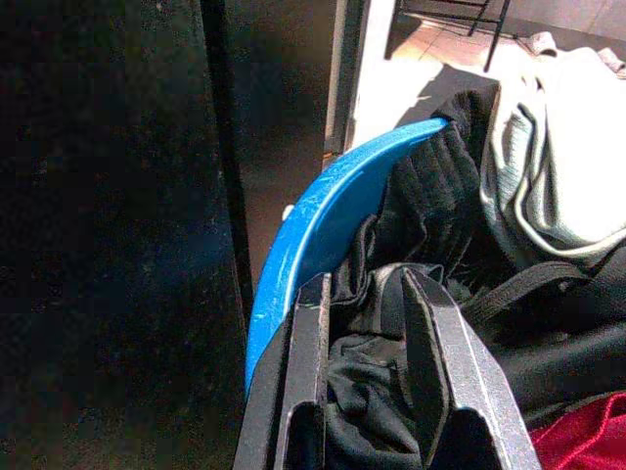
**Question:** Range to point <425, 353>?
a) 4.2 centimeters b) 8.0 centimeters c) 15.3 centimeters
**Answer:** b) 8.0 centimeters

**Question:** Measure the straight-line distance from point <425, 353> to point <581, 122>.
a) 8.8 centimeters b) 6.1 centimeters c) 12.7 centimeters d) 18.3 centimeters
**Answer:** d) 18.3 centimeters

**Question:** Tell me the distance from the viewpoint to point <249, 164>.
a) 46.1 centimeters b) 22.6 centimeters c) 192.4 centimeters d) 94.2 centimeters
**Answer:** b) 22.6 centimeters

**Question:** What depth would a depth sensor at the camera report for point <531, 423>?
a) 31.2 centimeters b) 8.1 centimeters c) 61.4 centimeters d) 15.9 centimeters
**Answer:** d) 15.9 centimeters

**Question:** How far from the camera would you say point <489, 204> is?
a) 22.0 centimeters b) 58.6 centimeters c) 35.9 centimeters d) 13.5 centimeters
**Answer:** a) 22.0 centimeters

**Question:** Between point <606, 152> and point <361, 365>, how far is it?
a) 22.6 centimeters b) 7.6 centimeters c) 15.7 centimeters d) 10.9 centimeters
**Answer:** c) 15.7 centimeters

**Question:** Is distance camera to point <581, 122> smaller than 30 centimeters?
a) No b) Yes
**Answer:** b) Yes

